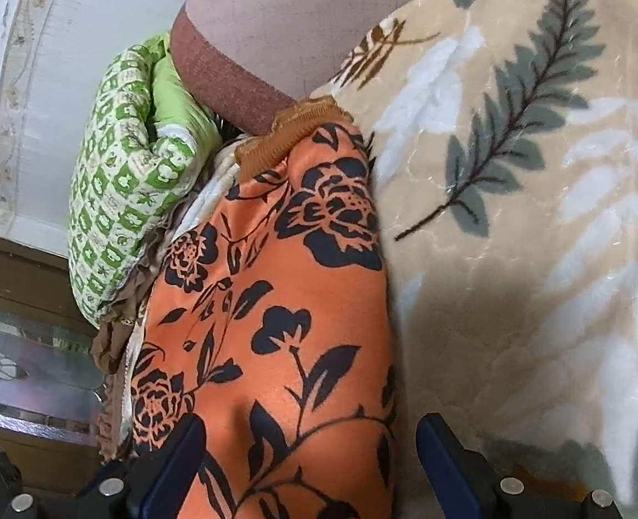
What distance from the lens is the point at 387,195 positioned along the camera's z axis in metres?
0.184

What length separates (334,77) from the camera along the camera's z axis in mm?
312

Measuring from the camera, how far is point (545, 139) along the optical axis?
124 millimetres

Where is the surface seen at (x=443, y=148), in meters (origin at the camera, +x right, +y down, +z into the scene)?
(0.065, -0.060, 0.165)

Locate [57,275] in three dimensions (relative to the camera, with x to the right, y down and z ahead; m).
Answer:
(-0.856, 0.009, 0.888)

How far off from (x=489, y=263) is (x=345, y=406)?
0.082m

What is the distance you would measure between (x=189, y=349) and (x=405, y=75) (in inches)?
9.65

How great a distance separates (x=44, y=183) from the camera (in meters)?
0.755

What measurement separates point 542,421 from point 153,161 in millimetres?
418

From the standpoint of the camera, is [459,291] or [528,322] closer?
[528,322]

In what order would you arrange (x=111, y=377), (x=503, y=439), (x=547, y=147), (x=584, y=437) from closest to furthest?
(x=584, y=437), (x=503, y=439), (x=547, y=147), (x=111, y=377)

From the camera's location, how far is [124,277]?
0.478m

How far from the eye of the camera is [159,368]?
8.59 inches

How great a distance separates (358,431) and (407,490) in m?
0.040

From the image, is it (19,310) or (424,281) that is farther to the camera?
(19,310)

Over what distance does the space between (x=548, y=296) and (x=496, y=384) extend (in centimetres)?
3.8

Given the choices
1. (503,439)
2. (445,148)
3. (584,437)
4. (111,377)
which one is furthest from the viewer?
(111,377)

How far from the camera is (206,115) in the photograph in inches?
16.02

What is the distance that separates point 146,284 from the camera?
18.06 inches

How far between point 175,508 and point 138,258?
45.2cm

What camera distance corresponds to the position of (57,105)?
22.89 inches

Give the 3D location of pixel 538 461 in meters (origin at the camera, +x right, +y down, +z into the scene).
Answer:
(0.076, 0.063, 0.083)

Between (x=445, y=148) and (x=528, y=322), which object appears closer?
(x=528, y=322)
